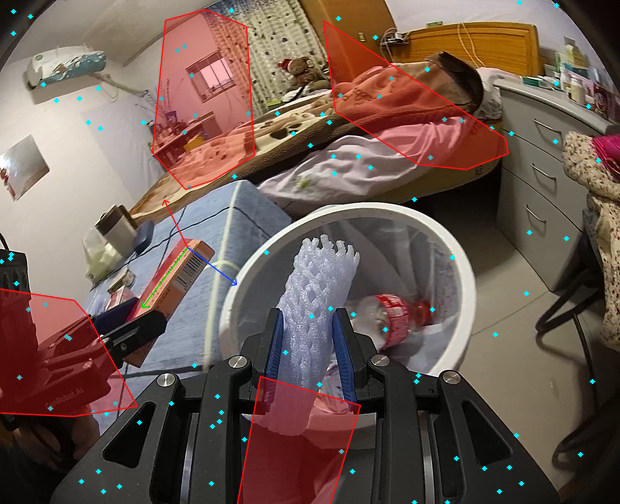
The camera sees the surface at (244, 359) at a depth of seventy-eight millimetres.
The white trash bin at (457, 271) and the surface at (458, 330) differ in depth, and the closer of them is the surface at (458, 330).
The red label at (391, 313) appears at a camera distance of two hundred twenty-four millimetres.
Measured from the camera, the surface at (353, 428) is one hundred nineteen millimetres away.
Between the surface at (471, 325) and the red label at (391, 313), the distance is ninety-eight millimetres.
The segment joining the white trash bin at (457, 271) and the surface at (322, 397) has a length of one hundred eighty-three millimetres.
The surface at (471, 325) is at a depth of one hundred thirty-one millimetres.
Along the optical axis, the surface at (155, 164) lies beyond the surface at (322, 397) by one thousand eight hundred ninety-six millimetres.
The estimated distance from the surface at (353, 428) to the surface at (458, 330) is ninety-five millimetres.
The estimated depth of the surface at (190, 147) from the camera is two thousand one hundred twelve millimetres.
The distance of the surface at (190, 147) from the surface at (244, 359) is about two thousand six hundred twenty-six millimetres.
